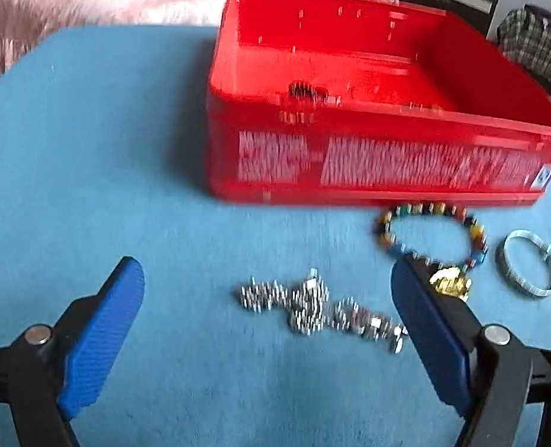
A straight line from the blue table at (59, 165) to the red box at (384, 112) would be 19.5 cm long.
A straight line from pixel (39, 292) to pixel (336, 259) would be 14.8 cm long.
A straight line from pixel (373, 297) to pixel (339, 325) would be 2.5 cm long.
